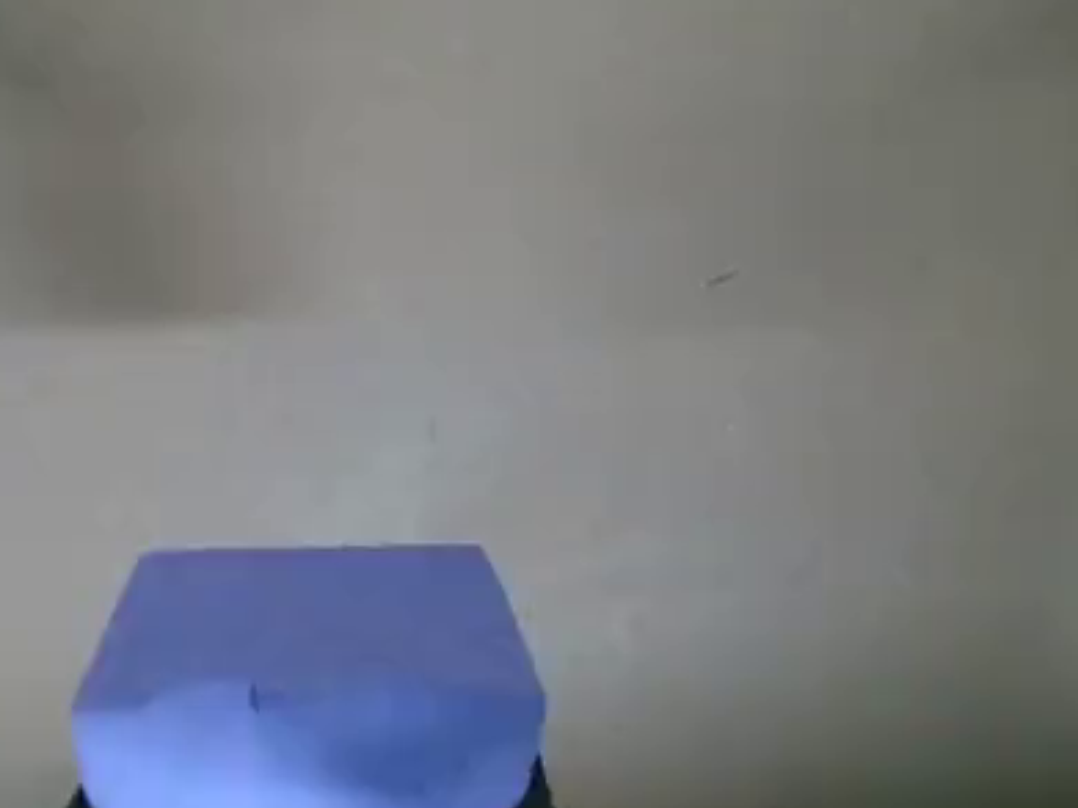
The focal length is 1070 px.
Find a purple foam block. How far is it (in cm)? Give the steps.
Location: (310, 723)
Opposite edges: (95, 807), (511, 807)
Apparent size = 511 - 95 = 416 px
Actual size: about 5.1 cm
Depth = focal length * actual size / apparent size = 1070 * 5.1 / 416 = 13.1 cm
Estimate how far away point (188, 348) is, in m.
0.312
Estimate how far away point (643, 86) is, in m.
0.317
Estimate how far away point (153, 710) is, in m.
0.127
